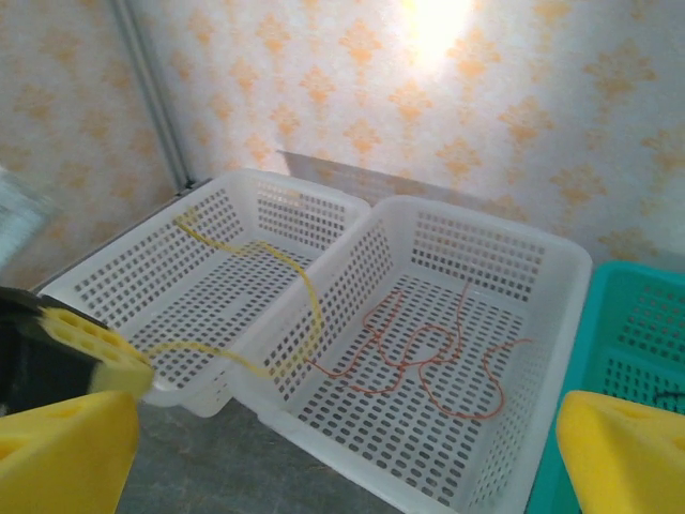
How far from the camera would you say the point at (x=214, y=247) is? Report lengths in m. A rough figure will do.

Roughly 0.64m.

Tell me the distance between the point at (x=214, y=247) and the point at (x=594, y=468). Report lengths in m. A rough figure will do.

Roughly 0.61m.

Out of the point at (x=151, y=253) and the point at (x=594, y=468), which one is the farther away?

The point at (x=151, y=253).

Tell me if the point at (x=376, y=121) is nearer to the camera than 0.4m.

No.

quick q: the point at (x=153, y=47) farther from cam than the point at (x=497, y=248)?

Yes.

Please compute the straight-line distance between the point at (x=376, y=121) and the point at (x=153, y=47). Report lengths in m. A rough figure will do.

Roughly 0.44m.

What's the z-distance of the point at (x=481, y=21) from the camera? Report lengths in m. A rough figure will do.

Roughly 0.43m.

